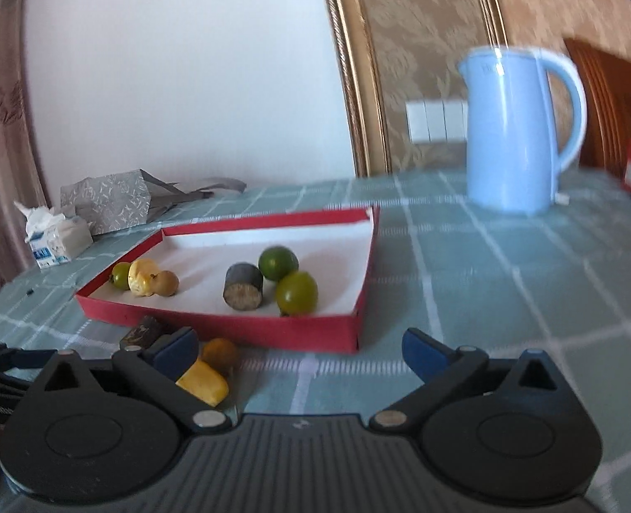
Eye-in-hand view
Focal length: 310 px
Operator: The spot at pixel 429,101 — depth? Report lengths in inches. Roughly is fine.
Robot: 23 in
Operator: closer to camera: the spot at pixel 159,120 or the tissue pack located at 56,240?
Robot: the tissue pack located at 56,240
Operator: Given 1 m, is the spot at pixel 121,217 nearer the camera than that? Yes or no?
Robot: yes
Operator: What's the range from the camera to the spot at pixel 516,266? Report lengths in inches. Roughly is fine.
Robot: 10 in
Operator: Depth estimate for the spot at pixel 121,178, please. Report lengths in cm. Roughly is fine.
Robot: 54 cm
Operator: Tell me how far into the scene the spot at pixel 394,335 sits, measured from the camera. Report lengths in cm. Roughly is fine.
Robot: 22 cm
